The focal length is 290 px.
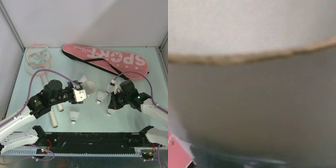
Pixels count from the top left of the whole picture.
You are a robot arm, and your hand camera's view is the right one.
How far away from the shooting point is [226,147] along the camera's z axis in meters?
0.068

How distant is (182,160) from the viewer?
614mm

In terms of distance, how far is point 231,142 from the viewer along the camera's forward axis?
0.216 feet

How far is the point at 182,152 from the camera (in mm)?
621

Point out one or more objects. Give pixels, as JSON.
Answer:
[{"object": "tube", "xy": [295, 108]}]

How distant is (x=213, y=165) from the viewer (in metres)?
0.076
